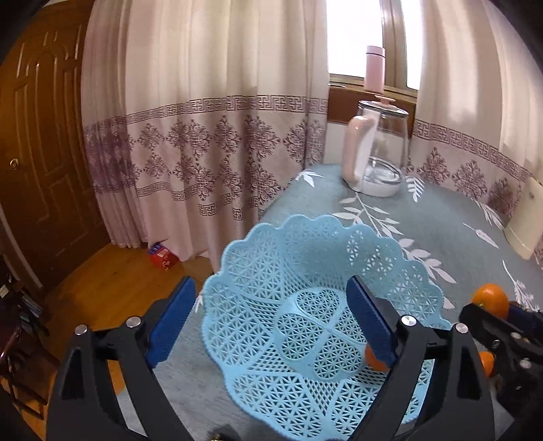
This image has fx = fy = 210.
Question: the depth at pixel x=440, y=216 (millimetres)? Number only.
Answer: 329

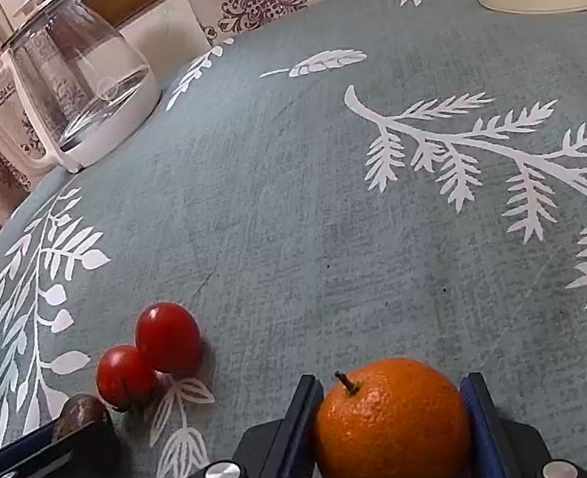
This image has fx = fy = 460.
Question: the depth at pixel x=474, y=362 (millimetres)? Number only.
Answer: 124

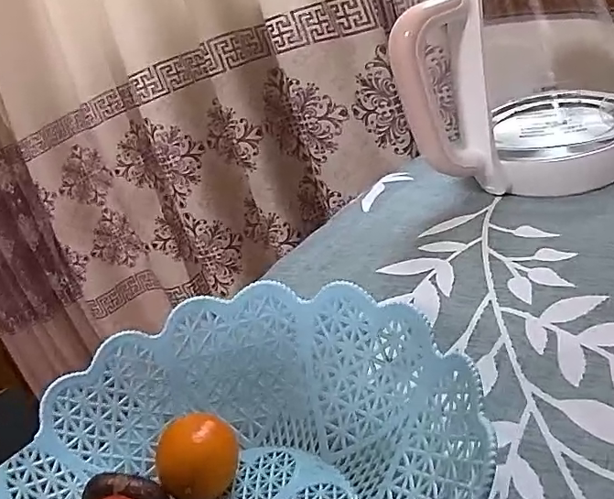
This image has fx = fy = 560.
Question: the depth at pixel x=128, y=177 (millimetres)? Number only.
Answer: 1012

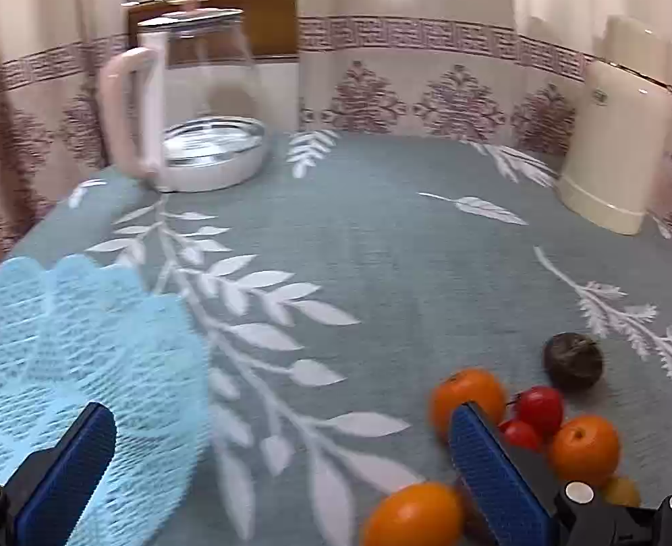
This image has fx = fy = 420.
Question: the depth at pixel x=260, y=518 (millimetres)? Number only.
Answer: 158

